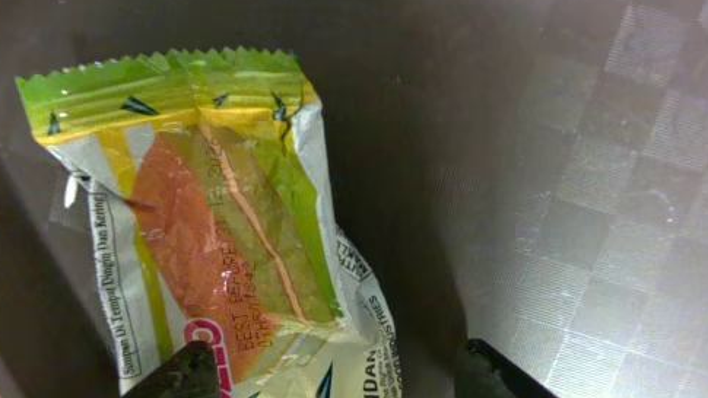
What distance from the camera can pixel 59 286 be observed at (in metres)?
0.104

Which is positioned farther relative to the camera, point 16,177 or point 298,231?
point 16,177

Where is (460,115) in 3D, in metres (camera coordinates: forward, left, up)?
(0.095, -0.021, 0.017)

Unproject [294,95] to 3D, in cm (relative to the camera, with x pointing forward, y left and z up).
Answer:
(7.5, 1.0, 1.7)

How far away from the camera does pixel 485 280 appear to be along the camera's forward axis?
99 millimetres

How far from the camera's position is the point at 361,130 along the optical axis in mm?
97

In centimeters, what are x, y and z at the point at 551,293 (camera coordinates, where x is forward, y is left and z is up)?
(9.9, -4.0, -1.9)

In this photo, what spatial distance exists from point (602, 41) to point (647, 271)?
0.151ft

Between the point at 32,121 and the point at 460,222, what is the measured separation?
81 millimetres

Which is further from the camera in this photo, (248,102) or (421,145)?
(421,145)

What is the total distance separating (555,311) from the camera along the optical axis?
3.89 inches

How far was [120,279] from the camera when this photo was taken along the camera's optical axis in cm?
7.8

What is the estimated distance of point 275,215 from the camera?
7.8cm

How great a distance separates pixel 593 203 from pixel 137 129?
0.086 meters

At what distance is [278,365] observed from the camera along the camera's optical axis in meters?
0.081

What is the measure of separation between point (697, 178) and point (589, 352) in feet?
0.132

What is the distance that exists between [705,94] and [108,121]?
108mm

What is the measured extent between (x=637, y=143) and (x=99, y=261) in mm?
101

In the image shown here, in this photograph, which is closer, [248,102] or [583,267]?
[248,102]

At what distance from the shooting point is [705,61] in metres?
0.091

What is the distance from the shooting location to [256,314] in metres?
0.079
